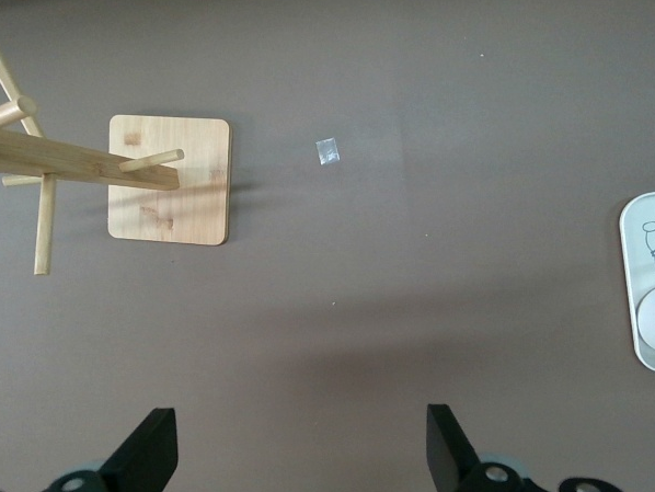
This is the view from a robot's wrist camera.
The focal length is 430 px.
(1) Report the depth value at the spot at pixel (325, 33).
Solution: approx. 523 mm
(2) Is the spot at pixel (202, 332) less than 350 mm from the camera? True or false?
Solution: false
(3) Can you tell me whether the spot at pixel (461, 80) or the spot at pixel (18, 164) is closer to the camera?
Solution: the spot at pixel (18, 164)
